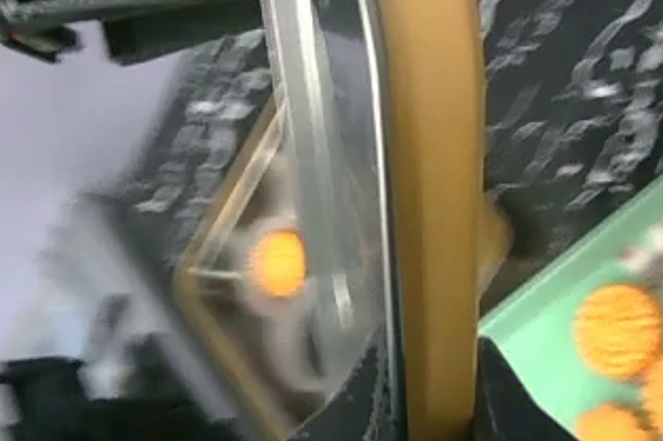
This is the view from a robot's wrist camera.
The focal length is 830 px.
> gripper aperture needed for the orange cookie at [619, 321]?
4.9 cm
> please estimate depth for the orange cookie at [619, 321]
41.8 cm
